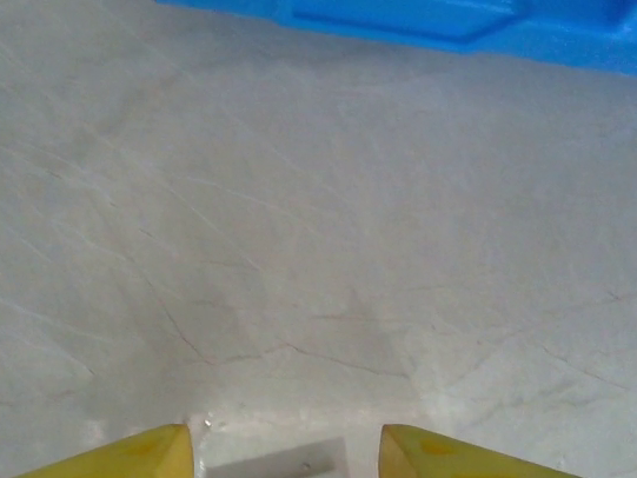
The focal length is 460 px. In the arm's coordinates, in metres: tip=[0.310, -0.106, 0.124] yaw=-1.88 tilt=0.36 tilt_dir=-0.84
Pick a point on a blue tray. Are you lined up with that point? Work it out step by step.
Blue tray: pixel (611, 31)
Where the gripper would land: (235, 322)
Offset right in the image ~ 0.112 m
Offset up in the image ~ 0.101 m
Image right, in the arm's axes = (cos(yaw), sin(yaw)) = (cos(-1.88), sin(-1.88)) = (-0.304, -0.953)
Image up, in the arm's axes = (-sin(yaw), cos(yaw)) = (0.953, -0.304)
Move = offset right * image right + offset up * image up = 0.112 * (-0.304, -0.953) + 0.101 * (0.953, -0.304) = (0.062, -0.137) m
New position = tip + move = (0.310, -0.106) + (0.062, -0.137) = (0.372, -0.243) m
Length of the move = sqrt(0.062**2 + (-0.137)**2) = 0.150 m
Lined up (within 0.02 m)? 0.150 >= 0.02, so no
